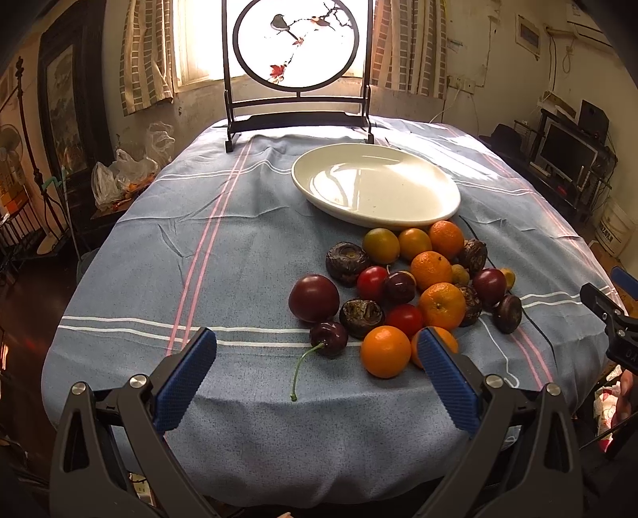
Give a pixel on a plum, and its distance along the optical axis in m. (314, 298), 0.184 m
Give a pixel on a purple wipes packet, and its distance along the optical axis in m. I can't find the purple wipes packet in this picture.
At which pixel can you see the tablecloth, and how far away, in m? (247, 247), 0.273 m
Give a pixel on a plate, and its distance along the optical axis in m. (375, 183), 0.374 m
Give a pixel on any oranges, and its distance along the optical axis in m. (386, 352), 0.155 m
